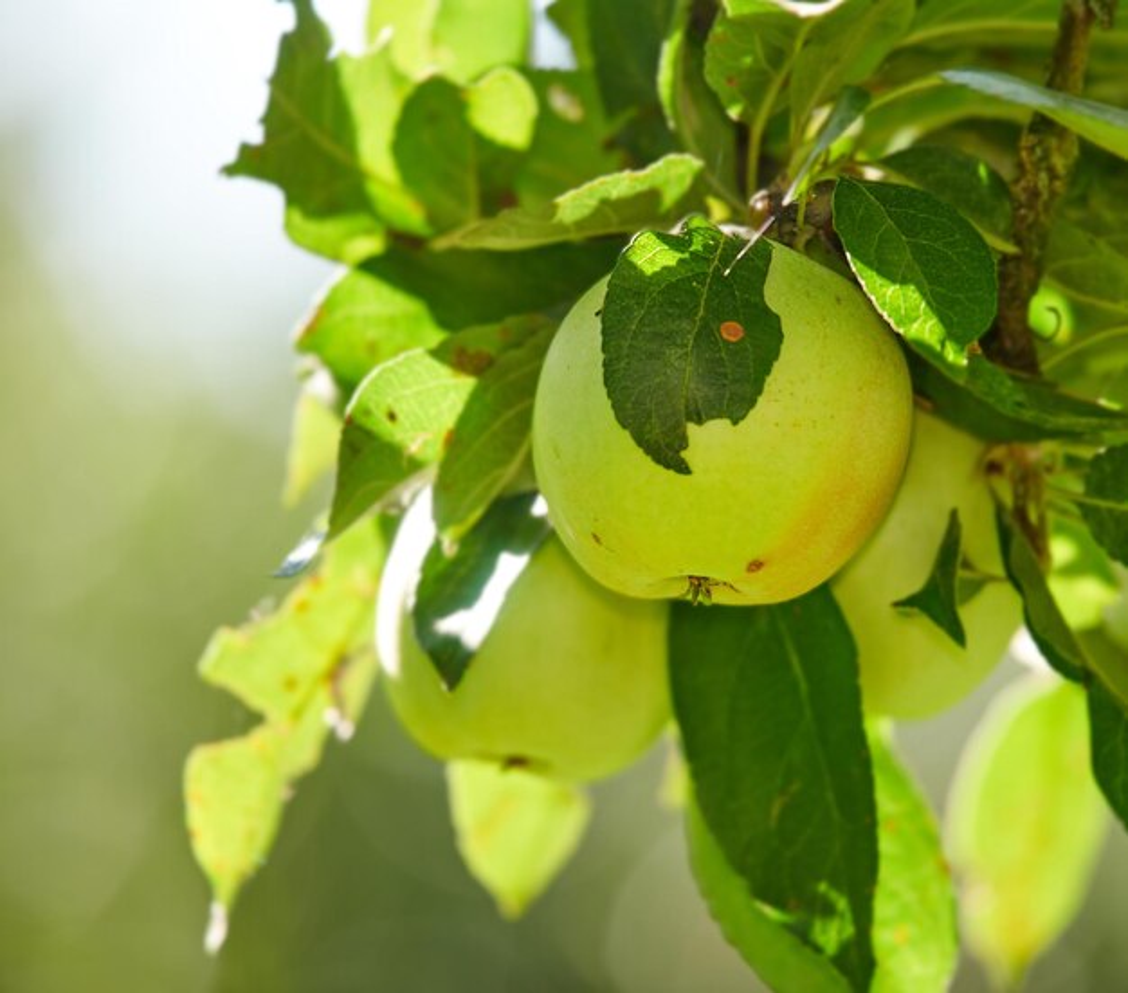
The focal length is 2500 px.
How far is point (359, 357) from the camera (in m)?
0.521
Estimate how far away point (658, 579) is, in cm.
43.7
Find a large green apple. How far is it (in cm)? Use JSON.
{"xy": [739, 469], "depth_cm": 41.7}
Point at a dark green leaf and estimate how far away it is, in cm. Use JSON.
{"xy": [438, 301], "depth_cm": 50.9}
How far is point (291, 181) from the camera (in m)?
0.514
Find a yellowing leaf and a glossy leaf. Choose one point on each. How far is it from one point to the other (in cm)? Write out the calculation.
Yellowing leaf: pixel (514, 829), depth ≈ 62.9 cm
Glossy leaf: pixel (687, 336), depth ≈ 40.9 cm
Gap in the image plane ≈ 11.5 cm
Depth gap = 62.9 - 40.9 = 22.0 cm
Straight-line distance = sqrt(gap in the image plane^2 + depth gap^2) = sqrt(11.5^2 + 22.0^2) = 24.8 cm
